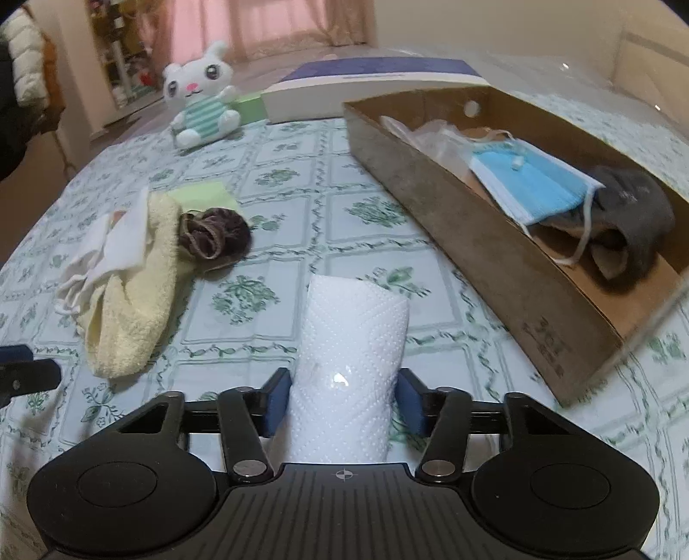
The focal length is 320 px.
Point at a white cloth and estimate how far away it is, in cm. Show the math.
Pixel: (355, 322)
Opposite edges: (296, 369), (394, 384)
Size in the image = sqrt((394 - 296)^2 + (384 - 369)^2) = 99 px
Physical size: about 4.2 cm
Depth = focal length * physical size / size in the image = 320 * 4.2 / 99 = 13.6 cm
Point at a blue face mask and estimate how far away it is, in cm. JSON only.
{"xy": [529, 183], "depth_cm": 24.7}
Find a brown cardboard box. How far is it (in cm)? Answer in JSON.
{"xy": [572, 325], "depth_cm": 11.8}
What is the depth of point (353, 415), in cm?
11.7
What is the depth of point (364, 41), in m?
1.427
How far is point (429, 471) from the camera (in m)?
0.057
